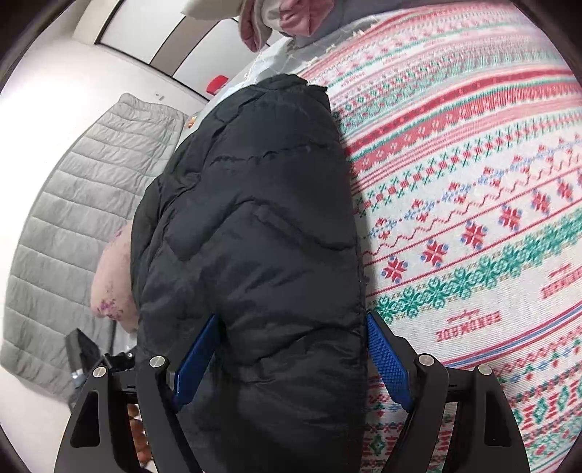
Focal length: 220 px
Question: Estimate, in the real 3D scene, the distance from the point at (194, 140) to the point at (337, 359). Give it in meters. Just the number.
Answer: 0.24

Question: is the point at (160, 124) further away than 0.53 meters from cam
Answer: Yes

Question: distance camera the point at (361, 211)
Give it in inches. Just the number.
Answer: 7

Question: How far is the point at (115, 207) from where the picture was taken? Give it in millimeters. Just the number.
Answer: 786

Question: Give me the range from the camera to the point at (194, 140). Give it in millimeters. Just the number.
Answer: 201

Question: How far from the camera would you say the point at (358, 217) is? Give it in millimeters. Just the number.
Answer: 177

